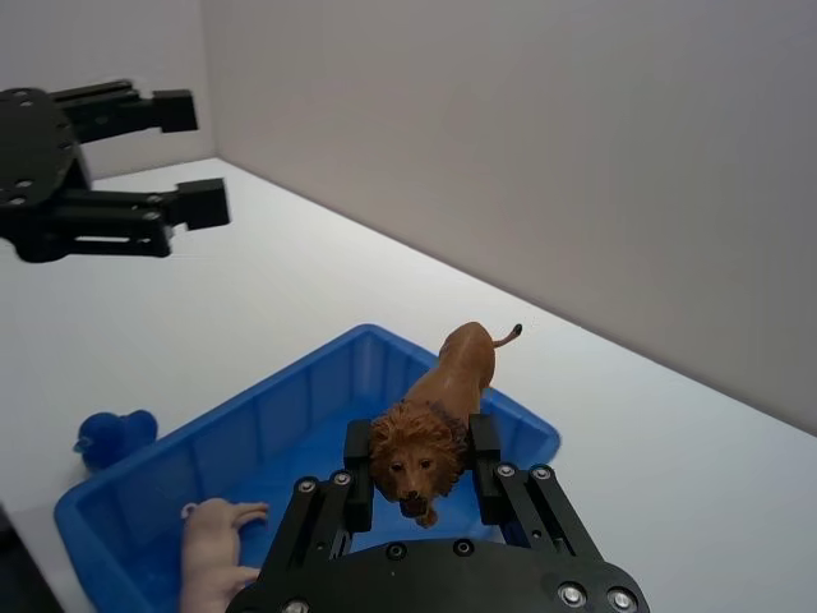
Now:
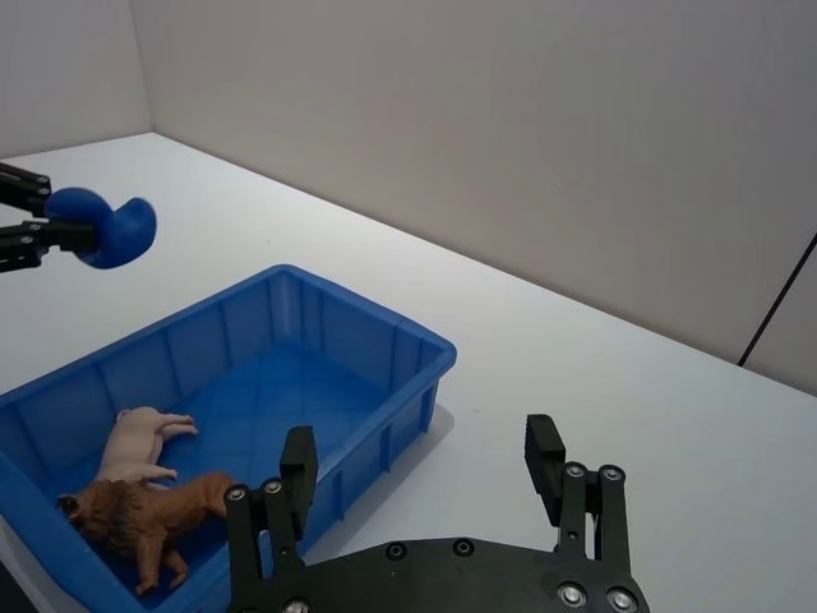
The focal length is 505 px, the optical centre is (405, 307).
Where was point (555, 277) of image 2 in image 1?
[638, 336]
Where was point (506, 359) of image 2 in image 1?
[593, 431]
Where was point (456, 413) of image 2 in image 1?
hidden
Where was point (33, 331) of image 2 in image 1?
[110, 376]
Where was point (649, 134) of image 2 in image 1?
[761, 199]
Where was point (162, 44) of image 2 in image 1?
[234, 71]
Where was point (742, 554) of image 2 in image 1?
out of view
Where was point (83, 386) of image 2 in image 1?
[175, 461]
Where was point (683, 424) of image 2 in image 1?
[797, 522]
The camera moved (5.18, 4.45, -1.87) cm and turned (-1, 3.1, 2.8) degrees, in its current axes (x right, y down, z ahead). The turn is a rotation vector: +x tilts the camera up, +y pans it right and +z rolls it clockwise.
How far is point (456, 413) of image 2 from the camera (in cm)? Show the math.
Same point in image 1: hidden, so can't triangulate
Depth ~ 40.0 cm
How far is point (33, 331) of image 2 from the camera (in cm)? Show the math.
Same point in image 1: (110, 376)
Lens distortion: small
With the camera's turn undone = (110, 376) rotated by (1, -3.1, -2.8) degrees = (77, 385)
Parallax in y = 385 - 331 = 54 px
Pixels from centre = 385 - 307 = 78 px
Depth = (focal length * move down - pixels from centre * move ahead) / parallax = (505 * 4.45 - 78 * (-1.87)) / 54 = (2247.25 - (-145.86)) / 54 = 2393.11 / 54 = 44.3 cm
